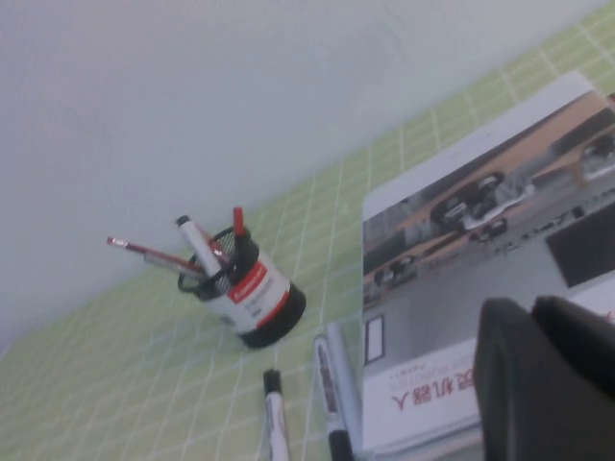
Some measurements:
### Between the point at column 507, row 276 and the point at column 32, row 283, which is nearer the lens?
The point at column 507, row 276

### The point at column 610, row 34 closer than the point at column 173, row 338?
Yes

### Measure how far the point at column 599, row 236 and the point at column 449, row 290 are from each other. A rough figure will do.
9 centimetres

